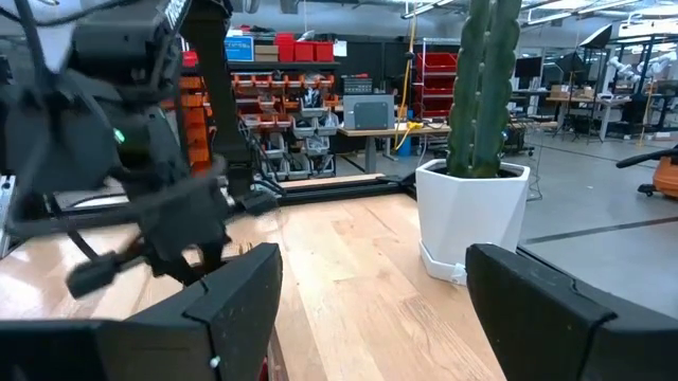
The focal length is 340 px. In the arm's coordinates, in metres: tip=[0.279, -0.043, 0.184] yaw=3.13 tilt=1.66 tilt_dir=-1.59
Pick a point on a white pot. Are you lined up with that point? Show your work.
White pot: pixel (470, 201)
Spot straight below the gripper: below the picture
Error right in the picture: about 0.136 m
Error up in the picture: about 0.274 m
Picture right, in the arm's axes = (cos(yaw), sin(yaw)) = (cos(3.13), sin(3.13)) = (-1.000, 0.012)
Picture up, in the arm's axes = (-sin(yaw), cos(yaw)) = (-0.012, -1.000)
Move = error right * picture right + error up * picture up = 0.136 * (-1.000, 0.012) + 0.274 * (-0.012, -1.000) = (-0.139, -0.272) m
Target = tip + move = (0.279, -0.043) + (-0.139, -0.272) = (0.140, -0.315) m
Distance to move = sqrt((-0.139)^2 + (-0.272)^2) = 0.305 m
Lined up (within 0.02 m)? 0.305 >= 0.02, so no
